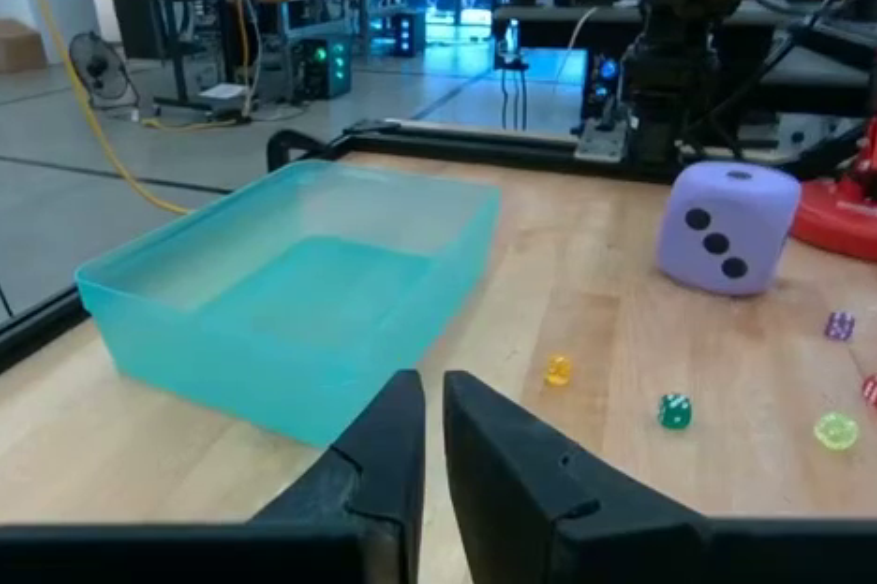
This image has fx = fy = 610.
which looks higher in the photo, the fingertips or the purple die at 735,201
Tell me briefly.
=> The purple die at 735,201 is higher in the photo.
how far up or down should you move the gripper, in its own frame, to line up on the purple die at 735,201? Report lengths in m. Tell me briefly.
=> It's 0.031 meters down in the gripper's frame.
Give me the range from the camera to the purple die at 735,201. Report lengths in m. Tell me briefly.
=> It's about 0.412 meters away.
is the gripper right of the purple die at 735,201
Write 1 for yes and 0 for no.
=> 0
